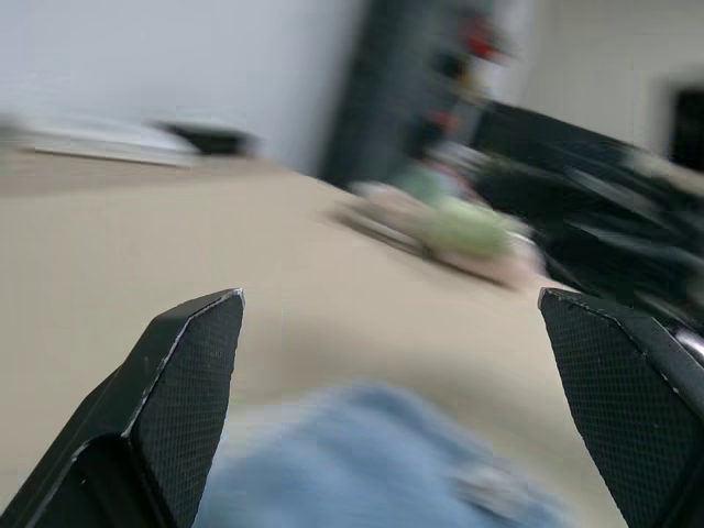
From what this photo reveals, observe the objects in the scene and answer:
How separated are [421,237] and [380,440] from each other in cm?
38.7

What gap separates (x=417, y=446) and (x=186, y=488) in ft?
0.551

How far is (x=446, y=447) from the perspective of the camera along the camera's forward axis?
0.224 metres

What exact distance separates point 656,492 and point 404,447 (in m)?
0.160

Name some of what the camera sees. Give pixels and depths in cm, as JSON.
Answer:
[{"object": "towel", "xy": [363, 462], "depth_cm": 19.2}]

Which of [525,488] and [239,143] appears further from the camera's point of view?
[239,143]

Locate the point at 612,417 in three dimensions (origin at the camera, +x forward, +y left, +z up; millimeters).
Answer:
(75, -45, -27)

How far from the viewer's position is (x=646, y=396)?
6.7 cm

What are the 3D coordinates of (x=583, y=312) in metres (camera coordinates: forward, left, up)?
(0.086, -0.046, -0.009)

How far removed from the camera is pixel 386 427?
0.222 m

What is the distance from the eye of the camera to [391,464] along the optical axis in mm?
198

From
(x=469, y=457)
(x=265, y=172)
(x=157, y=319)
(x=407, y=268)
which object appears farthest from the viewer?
(x=265, y=172)

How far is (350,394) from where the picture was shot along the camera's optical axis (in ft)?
0.781

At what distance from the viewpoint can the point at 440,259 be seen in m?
0.581

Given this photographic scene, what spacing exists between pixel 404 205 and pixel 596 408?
0.541 meters

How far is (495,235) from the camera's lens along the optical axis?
541 millimetres

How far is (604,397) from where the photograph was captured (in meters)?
0.077
